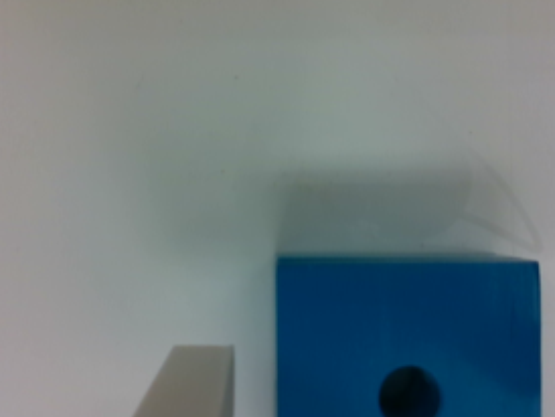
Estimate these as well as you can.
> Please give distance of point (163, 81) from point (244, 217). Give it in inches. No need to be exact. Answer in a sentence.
From point (163, 81) to point (244, 217) it is 2 in.
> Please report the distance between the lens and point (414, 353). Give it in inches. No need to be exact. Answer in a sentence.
Seen from the camera, point (414, 353) lies at a depth of 6 in.
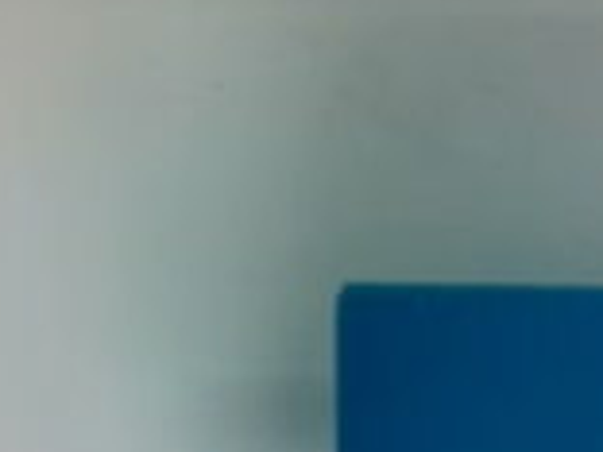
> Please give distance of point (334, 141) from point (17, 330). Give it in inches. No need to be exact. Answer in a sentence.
From point (334, 141) to point (17, 330) it is 2 in.
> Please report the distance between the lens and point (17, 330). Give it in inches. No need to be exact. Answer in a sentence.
Seen from the camera, point (17, 330) lies at a depth of 7 in.
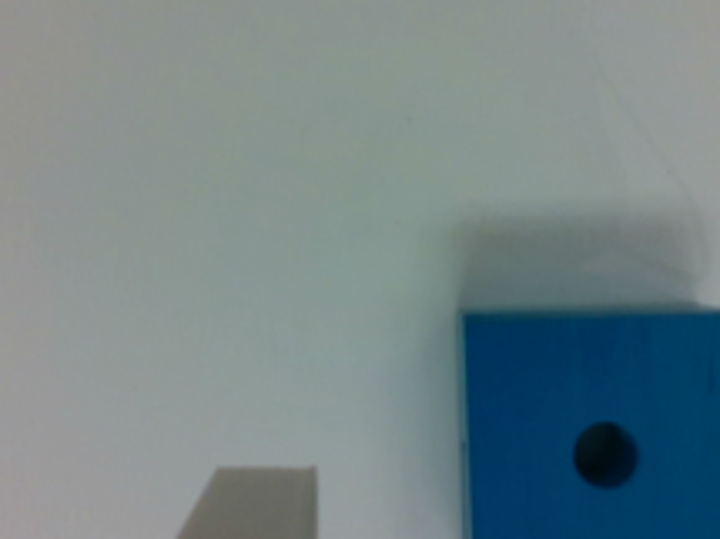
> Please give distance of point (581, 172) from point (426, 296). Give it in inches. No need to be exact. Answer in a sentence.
From point (581, 172) to point (426, 296) it is 2 in.
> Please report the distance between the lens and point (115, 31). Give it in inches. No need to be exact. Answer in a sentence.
Seen from the camera, point (115, 31) lies at a depth of 11 in.
